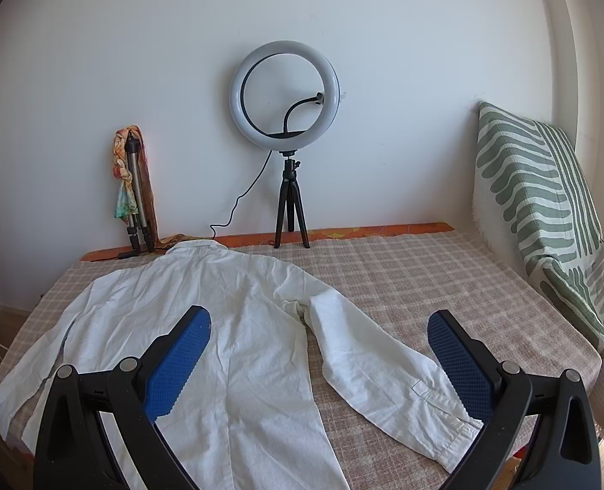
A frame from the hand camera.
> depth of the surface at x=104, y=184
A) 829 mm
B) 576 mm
B
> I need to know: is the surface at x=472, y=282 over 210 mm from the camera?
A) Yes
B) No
A
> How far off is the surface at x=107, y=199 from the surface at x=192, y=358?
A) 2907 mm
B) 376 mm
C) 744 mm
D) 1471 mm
C
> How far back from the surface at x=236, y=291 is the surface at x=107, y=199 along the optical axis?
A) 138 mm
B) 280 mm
A
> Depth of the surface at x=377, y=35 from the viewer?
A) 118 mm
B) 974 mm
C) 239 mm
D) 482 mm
D
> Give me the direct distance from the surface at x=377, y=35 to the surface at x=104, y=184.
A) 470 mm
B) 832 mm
B
